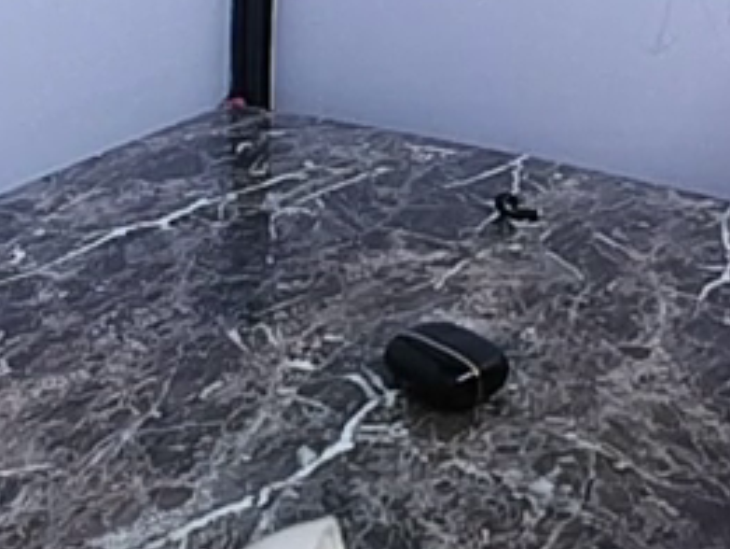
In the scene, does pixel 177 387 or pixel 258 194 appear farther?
pixel 258 194

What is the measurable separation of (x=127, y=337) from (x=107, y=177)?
0.857ft

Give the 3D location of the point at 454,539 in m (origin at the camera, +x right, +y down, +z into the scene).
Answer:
(0.032, 0.096, 0.339)

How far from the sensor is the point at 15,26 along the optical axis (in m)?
0.689

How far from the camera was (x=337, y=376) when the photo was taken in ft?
1.456

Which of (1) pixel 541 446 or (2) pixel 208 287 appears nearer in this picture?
(1) pixel 541 446

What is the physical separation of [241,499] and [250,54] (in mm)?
664

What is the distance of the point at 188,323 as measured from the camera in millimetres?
491

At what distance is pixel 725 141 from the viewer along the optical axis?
2.504ft

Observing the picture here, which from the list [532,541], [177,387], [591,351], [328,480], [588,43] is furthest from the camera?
[588,43]

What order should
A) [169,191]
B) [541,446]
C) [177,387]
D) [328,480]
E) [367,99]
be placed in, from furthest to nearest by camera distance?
[367,99] > [169,191] > [177,387] > [541,446] > [328,480]

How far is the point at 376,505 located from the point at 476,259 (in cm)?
24.7

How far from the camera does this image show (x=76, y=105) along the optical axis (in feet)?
2.518

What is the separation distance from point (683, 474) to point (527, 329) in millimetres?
137

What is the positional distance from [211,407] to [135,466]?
5.2 cm

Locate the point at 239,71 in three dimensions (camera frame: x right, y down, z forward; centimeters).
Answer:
(-12.7, -20.5, 95.1)

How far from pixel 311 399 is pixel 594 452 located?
0.416 feet

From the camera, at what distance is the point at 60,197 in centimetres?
66.0

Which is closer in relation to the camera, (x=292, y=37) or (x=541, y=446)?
(x=541, y=446)

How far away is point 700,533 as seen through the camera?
34.2 centimetres

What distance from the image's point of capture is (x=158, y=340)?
471 mm

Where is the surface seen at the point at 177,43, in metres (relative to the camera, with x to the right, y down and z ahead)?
(-0.173, -0.214, 0.861)

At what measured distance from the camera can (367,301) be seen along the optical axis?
520mm
